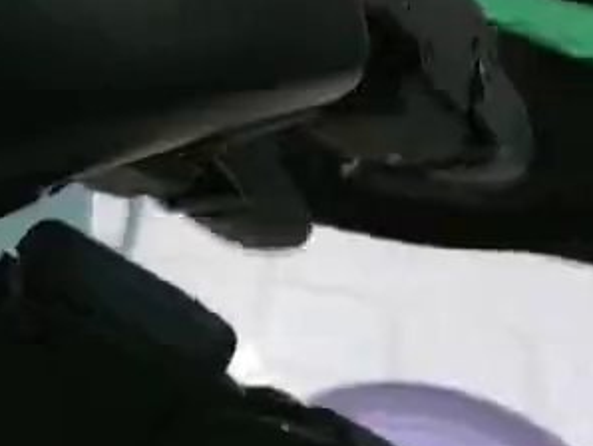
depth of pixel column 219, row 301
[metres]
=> ~0.497 metres
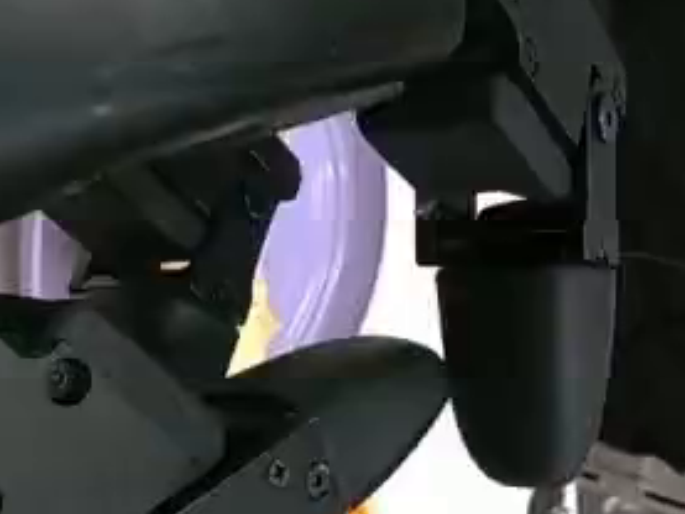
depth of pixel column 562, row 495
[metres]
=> ~0.771 metres
